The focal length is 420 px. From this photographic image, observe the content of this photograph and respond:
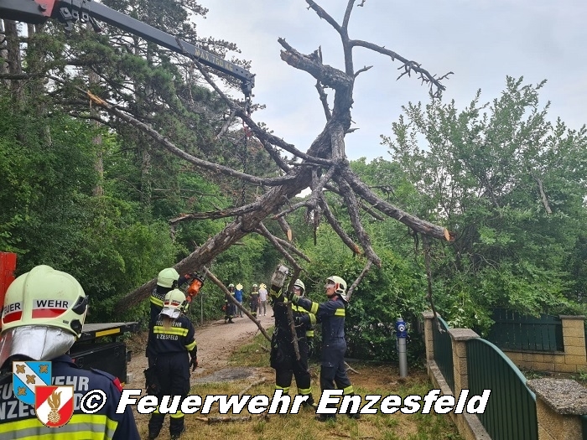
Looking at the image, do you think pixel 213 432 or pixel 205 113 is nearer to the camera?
pixel 213 432

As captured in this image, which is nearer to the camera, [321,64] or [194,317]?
[321,64]

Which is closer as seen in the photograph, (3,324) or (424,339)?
(3,324)

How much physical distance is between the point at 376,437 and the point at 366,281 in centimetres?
477

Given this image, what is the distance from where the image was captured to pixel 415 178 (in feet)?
43.7

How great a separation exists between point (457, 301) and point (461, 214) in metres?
3.10

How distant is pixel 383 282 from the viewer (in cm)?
997

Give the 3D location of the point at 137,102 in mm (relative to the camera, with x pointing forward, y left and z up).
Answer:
(10711, 3960, 2989)

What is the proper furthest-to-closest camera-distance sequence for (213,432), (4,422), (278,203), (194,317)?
(194,317)
(278,203)
(213,432)
(4,422)

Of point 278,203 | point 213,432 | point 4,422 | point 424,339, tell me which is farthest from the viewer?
point 424,339

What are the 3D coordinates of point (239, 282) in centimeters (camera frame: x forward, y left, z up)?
(2278, 293, -341)

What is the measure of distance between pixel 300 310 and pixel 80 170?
4.76 m

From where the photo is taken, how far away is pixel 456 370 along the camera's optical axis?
582cm

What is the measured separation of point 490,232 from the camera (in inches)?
450

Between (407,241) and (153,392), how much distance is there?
9.30m

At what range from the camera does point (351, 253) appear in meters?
11.4

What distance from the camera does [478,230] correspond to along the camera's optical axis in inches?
463

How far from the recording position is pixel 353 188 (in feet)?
18.1

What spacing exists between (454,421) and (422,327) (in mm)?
4115

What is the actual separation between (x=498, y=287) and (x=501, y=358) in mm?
7442

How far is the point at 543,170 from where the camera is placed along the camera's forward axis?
489 inches

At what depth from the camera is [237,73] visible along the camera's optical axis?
7504 millimetres

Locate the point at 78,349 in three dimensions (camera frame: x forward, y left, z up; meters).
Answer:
(4.82, 2.47, -1.49)
